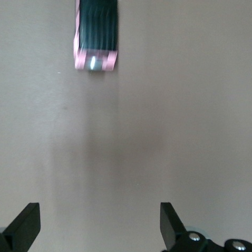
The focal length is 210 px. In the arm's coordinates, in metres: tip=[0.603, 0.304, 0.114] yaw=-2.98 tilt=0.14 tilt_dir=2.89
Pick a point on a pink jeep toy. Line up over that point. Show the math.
Pink jeep toy: at (96, 34)
Where the gripper would land: (94, 162)
Offset right in the picture ≈ 0.007 m
Offset up in the picture ≈ 0.163 m
Picture right, in the arm's axes = (cos(yaw), sin(yaw)) = (cos(-2.98), sin(-2.98)) = (-0.987, -0.161)
Picture up, in the arm's axes = (-sin(yaw), cos(yaw)) = (0.161, -0.987)
Move = offset right × picture right + offset up × picture up = 0.007 × (-0.987, -0.161) + 0.163 × (0.161, -0.987) = (0.019, -0.162) m
Target = tip + move = (0.603, 0.304) + (0.019, -0.162) = (0.622, 0.142) m
Distance to move = √(0.019² + (-0.162)²) = 0.163 m
Lined up already (within 0.02 m)? 0.163 ≥ 0.02, so no
